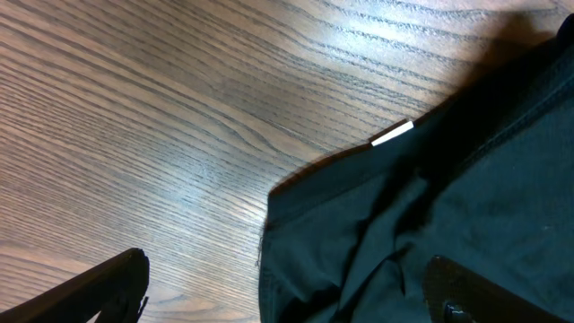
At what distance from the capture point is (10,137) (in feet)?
0.560

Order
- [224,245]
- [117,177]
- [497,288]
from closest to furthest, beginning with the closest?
[497,288] → [117,177] → [224,245]

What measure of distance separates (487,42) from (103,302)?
19.9cm

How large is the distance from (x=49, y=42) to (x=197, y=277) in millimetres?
177

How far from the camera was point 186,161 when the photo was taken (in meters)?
0.181

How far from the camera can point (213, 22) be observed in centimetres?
14.6

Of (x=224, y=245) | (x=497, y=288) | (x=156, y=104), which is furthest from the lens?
(x=224, y=245)

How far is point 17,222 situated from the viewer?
0.198m

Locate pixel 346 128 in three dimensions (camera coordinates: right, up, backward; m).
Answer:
(0.034, 0.020, -0.173)

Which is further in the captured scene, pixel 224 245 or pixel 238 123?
pixel 224 245

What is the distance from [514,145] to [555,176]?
0.130 feet

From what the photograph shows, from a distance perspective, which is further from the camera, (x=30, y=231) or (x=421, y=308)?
(x=421, y=308)

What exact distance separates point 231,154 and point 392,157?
9.9cm

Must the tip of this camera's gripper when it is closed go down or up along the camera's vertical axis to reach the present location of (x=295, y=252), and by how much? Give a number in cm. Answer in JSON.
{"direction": "down", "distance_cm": 3.1}

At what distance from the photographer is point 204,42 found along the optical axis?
0.493 feet

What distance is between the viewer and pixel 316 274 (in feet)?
0.704

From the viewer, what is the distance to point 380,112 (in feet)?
0.555

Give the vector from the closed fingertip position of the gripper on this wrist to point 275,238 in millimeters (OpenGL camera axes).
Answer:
(-8, -20, -111)

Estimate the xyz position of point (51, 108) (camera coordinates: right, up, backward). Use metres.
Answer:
(-0.134, 0.031, -0.163)

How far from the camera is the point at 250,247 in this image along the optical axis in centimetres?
21.2

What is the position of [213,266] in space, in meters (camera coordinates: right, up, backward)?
(-0.057, -0.079, -0.220)

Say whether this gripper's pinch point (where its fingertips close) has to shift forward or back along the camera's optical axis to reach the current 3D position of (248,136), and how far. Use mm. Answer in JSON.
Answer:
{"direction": "forward", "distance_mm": 79}

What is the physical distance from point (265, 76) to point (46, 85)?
0.120m

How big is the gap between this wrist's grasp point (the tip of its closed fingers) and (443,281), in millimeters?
47

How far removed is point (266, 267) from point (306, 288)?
1.33 inches

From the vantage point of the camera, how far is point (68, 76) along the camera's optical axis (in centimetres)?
15.6

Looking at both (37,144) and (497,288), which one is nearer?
(497,288)
